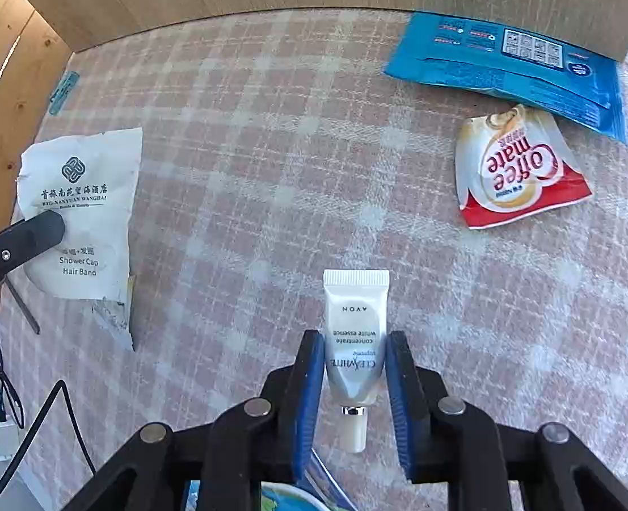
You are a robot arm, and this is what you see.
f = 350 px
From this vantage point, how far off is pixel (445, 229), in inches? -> Roughly 6.5 in.
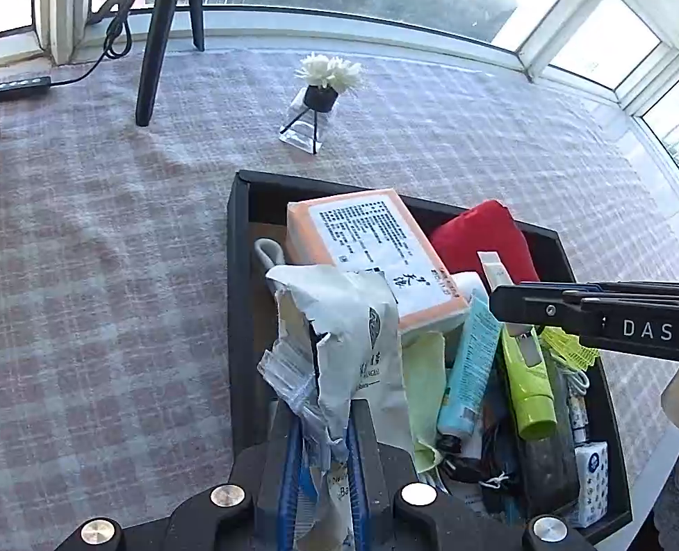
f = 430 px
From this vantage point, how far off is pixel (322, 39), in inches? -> Roughly 20.9 in.
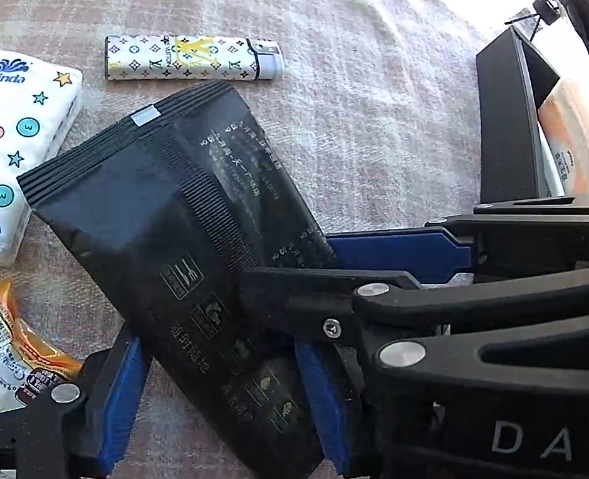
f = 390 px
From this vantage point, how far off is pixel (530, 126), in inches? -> Roughly 8.0 in.
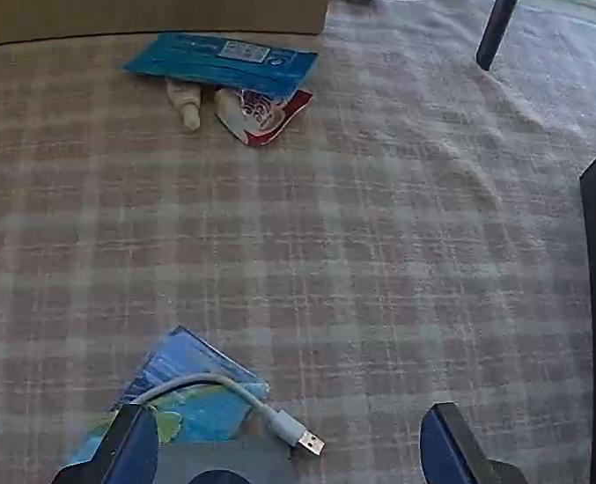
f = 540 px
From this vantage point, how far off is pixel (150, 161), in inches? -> Roughly 12.8 in.
